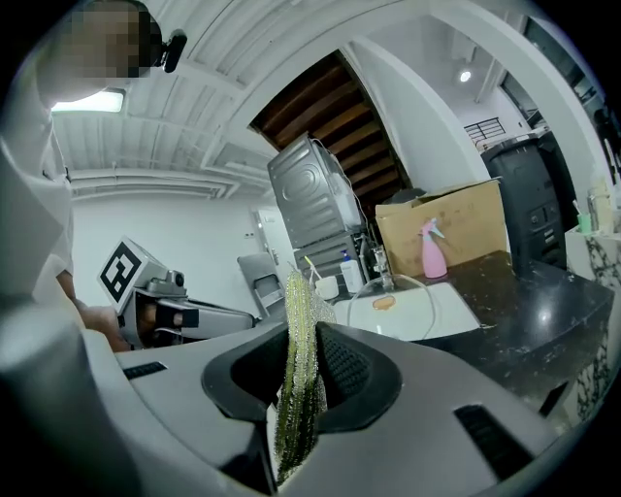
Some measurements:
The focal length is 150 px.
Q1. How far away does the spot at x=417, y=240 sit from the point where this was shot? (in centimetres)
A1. around 50.8 centimetres

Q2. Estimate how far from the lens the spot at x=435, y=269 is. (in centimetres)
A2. around 43.9 centimetres

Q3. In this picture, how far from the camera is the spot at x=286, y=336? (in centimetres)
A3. around 9.1 centimetres

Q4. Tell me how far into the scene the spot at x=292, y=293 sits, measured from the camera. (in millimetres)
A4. around 102 millimetres

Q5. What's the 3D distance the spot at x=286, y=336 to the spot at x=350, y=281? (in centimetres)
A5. around 58.5 centimetres

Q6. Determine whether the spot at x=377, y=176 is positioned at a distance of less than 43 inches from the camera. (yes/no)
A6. no

